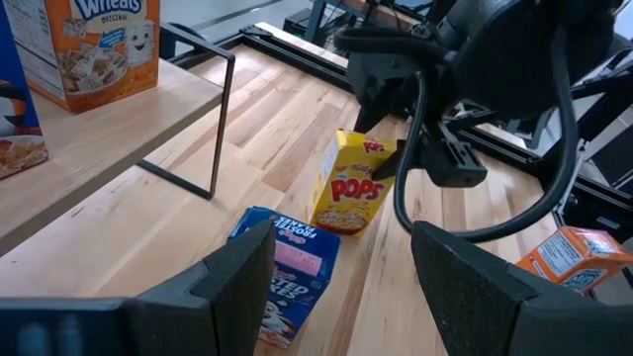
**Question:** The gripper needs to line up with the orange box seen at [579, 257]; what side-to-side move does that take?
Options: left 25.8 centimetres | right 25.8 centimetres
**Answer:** right 25.8 centimetres

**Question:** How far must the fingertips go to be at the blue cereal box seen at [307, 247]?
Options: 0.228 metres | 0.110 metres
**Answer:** 0.110 metres

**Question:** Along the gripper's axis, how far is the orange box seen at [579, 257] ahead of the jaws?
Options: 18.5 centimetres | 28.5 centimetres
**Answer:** 18.5 centimetres

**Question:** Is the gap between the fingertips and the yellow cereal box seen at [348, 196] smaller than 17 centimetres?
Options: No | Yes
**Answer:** No

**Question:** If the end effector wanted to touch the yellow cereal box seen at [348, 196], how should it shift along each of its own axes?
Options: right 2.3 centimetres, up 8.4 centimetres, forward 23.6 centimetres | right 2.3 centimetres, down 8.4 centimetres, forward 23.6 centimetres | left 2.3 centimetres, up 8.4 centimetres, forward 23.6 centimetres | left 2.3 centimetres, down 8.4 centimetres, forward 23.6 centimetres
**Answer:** right 2.3 centimetres, down 8.4 centimetres, forward 23.6 centimetres

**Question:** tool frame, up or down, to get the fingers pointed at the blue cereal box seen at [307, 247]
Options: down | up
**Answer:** down

